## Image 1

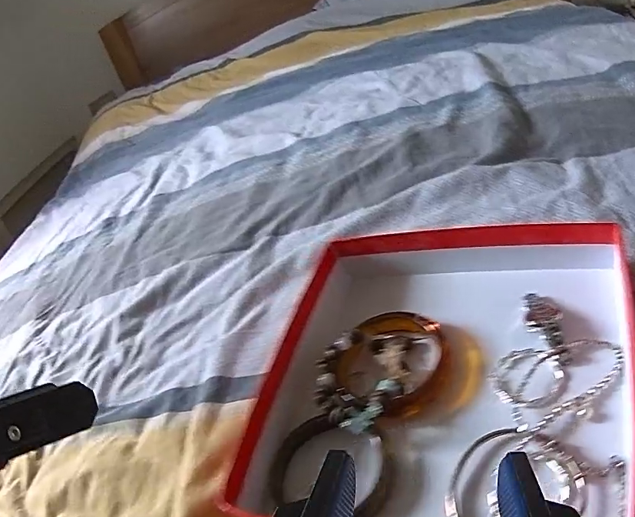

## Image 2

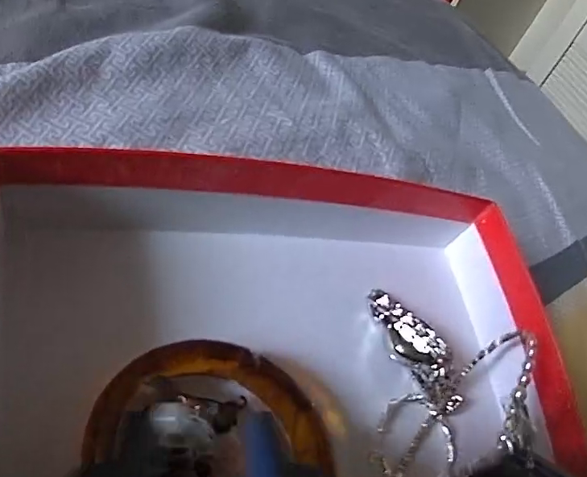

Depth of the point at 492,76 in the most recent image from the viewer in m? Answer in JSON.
{"estimate_m": 0.436}
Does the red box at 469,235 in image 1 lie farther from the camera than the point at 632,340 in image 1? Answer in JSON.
{"estimate": true}
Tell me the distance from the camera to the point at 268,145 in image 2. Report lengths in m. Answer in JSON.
{"estimate_m": 0.221}
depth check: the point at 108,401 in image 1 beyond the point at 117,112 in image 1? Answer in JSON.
{"estimate": false}
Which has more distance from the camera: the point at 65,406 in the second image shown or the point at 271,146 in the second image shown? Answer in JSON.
{"estimate": "point at 271,146 in the second image shown"}
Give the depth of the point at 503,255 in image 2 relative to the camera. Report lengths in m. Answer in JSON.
{"estimate_m": 0.209}
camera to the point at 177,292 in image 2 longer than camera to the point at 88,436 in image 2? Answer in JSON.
{"estimate": true}
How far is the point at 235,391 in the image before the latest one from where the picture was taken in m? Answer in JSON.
{"estimate_m": 0.326}
